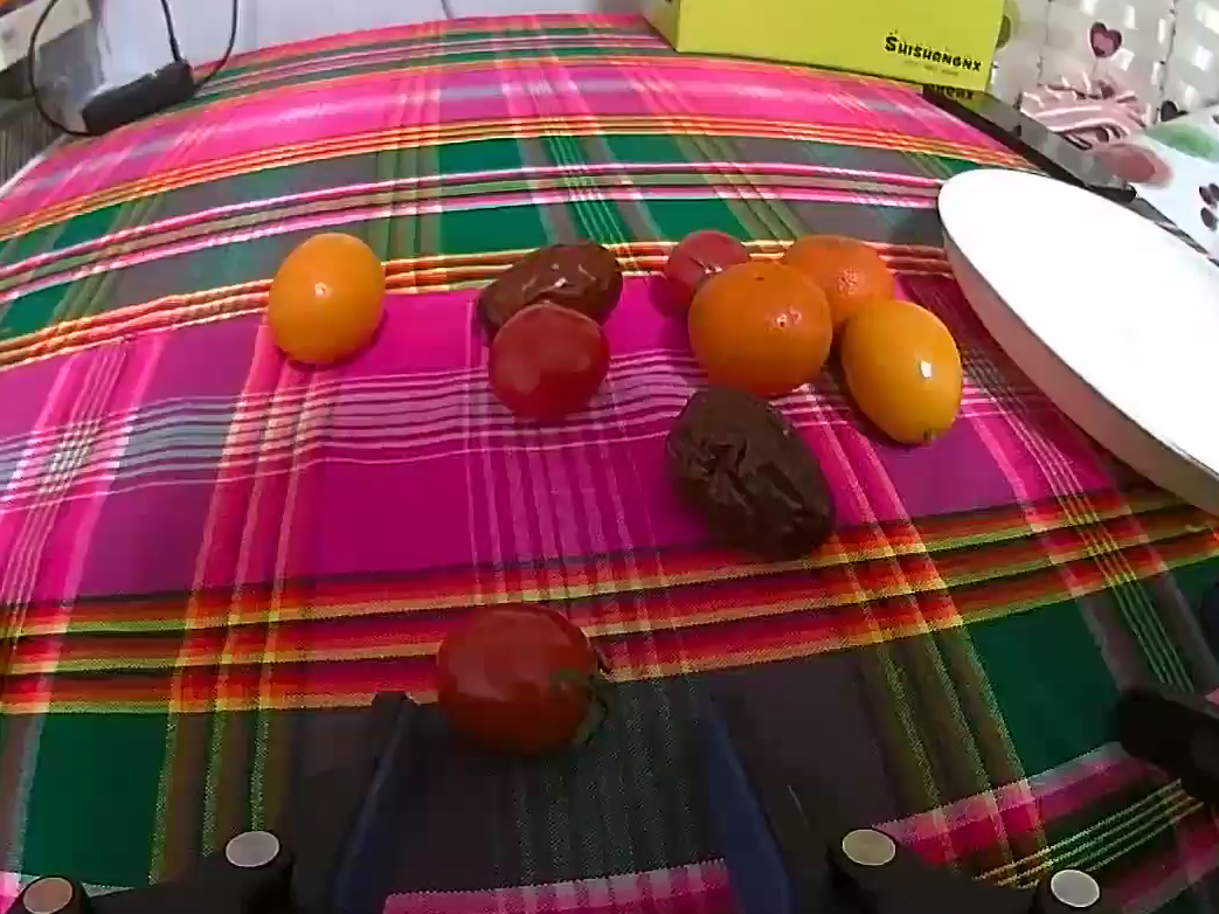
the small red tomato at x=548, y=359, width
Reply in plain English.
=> Around 2.7 cm, I'd say.
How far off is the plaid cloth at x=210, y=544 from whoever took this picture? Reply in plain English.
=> About 15.3 cm from the camera.
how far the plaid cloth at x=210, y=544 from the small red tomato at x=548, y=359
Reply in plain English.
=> The distance is about 9.0 cm.
